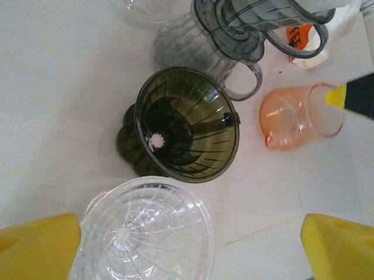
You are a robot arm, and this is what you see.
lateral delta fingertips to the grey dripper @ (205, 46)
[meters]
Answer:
right 0.015 m
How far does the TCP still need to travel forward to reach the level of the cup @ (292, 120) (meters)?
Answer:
0.222 m
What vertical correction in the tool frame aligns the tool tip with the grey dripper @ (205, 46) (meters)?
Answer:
up 0.057 m
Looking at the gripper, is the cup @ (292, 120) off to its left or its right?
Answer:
right
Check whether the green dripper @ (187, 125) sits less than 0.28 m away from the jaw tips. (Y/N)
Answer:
Y
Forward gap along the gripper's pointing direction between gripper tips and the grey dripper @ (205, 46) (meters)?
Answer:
0.176 m
